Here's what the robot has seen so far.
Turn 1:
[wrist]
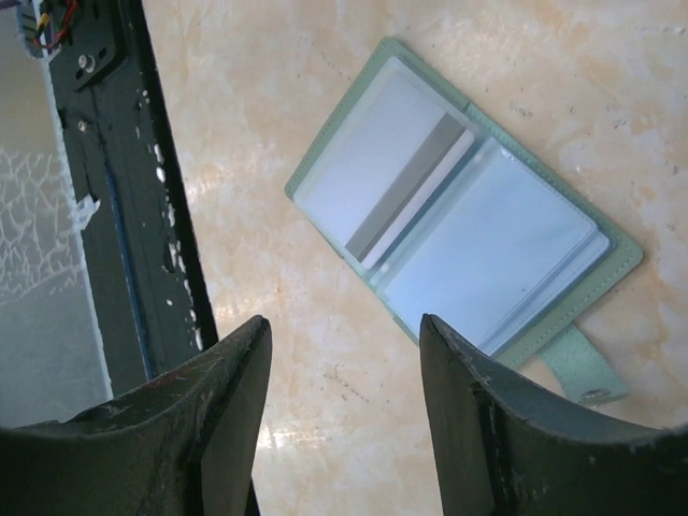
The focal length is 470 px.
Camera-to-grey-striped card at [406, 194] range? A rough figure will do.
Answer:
228 mm
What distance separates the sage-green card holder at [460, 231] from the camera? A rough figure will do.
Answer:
216 mm
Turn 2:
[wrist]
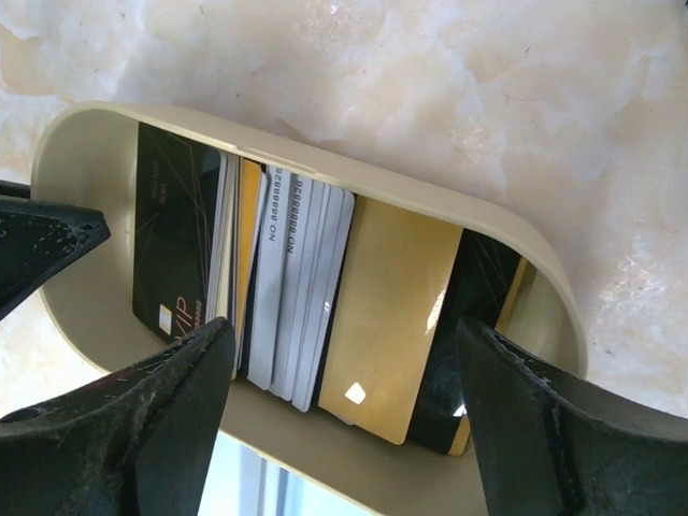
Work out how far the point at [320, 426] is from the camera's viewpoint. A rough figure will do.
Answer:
169 mm
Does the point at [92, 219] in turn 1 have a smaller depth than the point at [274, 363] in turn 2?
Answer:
No
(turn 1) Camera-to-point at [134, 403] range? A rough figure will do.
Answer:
79 mm
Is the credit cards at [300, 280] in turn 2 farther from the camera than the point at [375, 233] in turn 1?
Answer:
No
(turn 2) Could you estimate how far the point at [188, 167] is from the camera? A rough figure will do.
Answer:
164 mm
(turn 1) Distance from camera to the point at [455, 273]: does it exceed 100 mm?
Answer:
Yes
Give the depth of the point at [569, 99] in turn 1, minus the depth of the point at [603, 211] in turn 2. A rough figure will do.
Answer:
57 mm
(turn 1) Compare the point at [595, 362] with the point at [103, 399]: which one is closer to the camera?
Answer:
The point at [595, 362]
